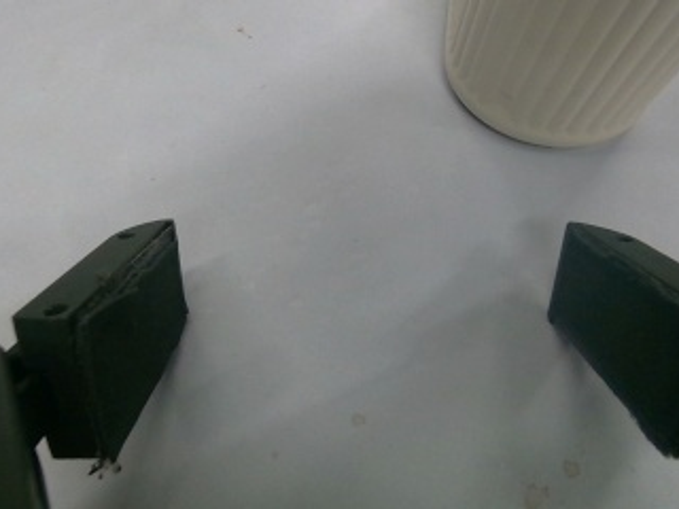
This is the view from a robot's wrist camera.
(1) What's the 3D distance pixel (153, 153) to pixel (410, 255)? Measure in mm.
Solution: about 69 mm
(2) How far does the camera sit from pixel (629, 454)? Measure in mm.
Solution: about 90 mm
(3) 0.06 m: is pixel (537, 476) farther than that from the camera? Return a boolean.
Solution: true
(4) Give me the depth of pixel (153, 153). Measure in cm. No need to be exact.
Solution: about 12 cm
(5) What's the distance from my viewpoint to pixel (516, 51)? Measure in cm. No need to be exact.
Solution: about 10 cm
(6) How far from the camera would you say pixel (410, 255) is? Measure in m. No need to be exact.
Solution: about 0.11 m
